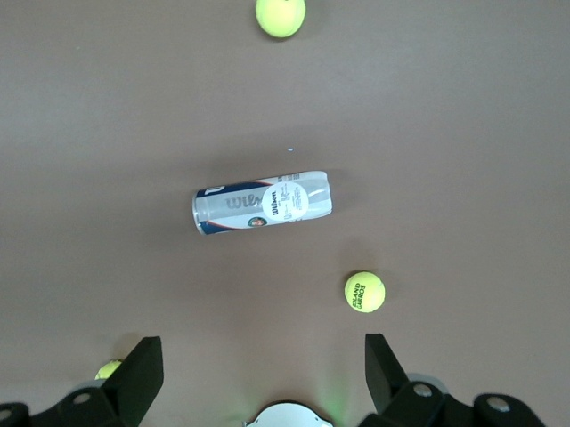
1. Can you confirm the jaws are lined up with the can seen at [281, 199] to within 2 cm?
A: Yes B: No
B
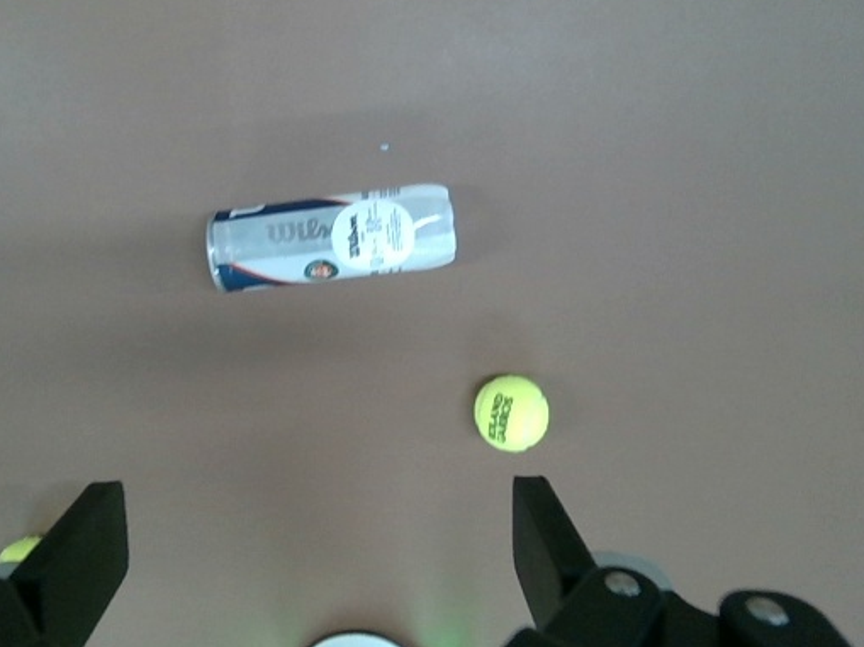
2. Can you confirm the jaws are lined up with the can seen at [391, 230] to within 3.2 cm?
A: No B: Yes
A
